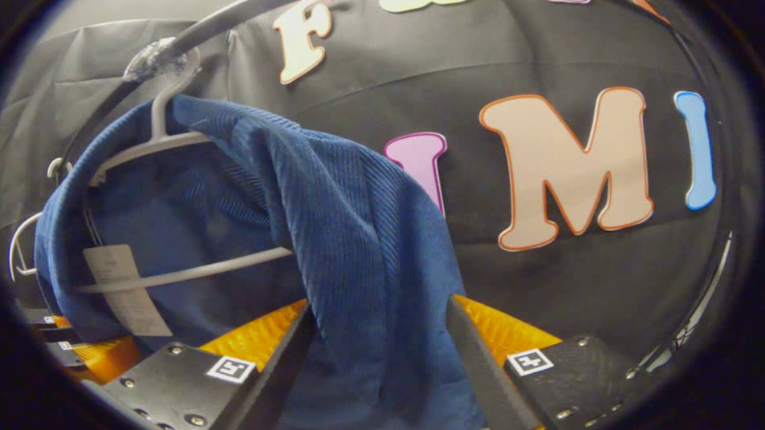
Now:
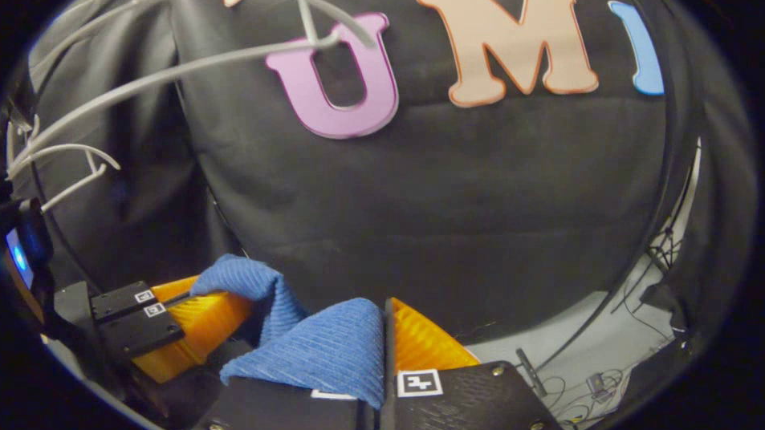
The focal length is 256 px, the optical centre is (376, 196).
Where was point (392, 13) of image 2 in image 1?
[451, 134]
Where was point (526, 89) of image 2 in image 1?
[579, 230]
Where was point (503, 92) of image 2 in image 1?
[555, 235]
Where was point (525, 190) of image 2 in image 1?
[557, 327]
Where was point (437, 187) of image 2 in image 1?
hidden
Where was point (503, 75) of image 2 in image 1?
[558, 215]
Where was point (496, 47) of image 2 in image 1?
[556, 184]
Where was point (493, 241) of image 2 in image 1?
hidden
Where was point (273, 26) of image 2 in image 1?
[327, 123]
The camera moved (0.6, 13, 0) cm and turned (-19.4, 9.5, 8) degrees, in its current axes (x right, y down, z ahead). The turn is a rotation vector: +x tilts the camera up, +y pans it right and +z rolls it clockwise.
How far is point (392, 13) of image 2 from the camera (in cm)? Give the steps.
In image 1: (451, 134)
Lens distortion: too large to triangulate
Depth by eye: about 38.5 cm
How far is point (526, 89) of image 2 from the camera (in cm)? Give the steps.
In image 1: (579, 230)
Lens distortion: too large to triangulate
Depth by eye: about 41.3 cm
